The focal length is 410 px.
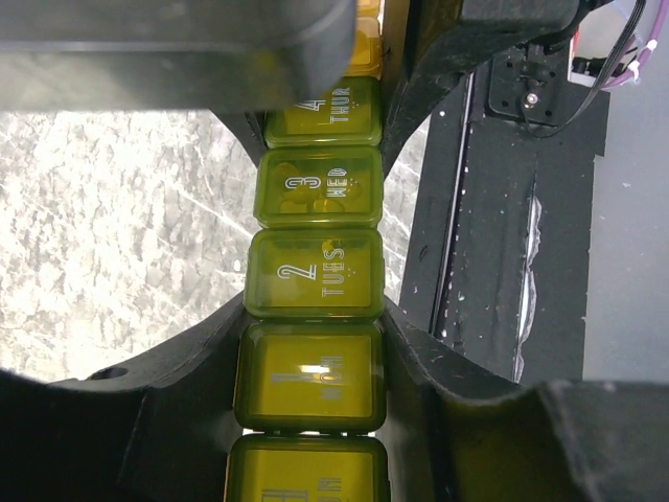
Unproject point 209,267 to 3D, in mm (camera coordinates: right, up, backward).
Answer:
(-99, -11, -327)

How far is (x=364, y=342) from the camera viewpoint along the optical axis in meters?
0.111

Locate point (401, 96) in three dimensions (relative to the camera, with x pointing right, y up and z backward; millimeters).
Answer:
(20, 45, -116)

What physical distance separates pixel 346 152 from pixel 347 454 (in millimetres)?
90

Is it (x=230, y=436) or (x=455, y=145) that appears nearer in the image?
(x=230, y=436)

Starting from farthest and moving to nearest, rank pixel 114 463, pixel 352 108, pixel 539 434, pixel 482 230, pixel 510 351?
1. pixel 482 230
2. pixel 510 351
3. pixel 352 108
4. pixel 114 463
5. pixel 539 434

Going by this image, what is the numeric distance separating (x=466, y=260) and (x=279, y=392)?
265 mm

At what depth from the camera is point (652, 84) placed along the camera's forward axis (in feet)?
1.244

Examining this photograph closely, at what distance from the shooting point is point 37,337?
310mm

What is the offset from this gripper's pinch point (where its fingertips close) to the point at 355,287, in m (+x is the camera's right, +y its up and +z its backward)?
(0.012, 0.008, 0.032)

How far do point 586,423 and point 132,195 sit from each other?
0.360 m

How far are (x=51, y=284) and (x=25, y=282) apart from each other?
0.020m

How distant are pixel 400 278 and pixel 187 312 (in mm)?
171

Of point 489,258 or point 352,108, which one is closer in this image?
point 352,108

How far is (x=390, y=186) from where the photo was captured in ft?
1.145

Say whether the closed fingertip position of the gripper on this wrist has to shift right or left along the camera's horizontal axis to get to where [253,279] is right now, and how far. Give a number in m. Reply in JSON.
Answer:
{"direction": "left", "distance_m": 0.018}

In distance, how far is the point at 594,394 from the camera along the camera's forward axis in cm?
3.3

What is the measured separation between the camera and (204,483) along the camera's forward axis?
0.300ft

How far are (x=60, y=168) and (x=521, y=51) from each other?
416 millimetres

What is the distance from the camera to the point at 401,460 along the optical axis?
92 millimetres

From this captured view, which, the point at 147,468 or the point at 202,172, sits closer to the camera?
the point at 147,468

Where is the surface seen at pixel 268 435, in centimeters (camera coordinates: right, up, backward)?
(-1.7, -4.8, -10.7)

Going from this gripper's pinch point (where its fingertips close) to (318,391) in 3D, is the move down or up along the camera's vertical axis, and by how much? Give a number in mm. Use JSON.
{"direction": "down", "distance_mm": 18}

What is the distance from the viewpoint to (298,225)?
0.127m

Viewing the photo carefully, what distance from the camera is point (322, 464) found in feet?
0.331

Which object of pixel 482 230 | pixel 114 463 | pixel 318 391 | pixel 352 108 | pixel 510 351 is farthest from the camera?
pixel 482 230

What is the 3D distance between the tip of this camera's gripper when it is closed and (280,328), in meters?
0.035
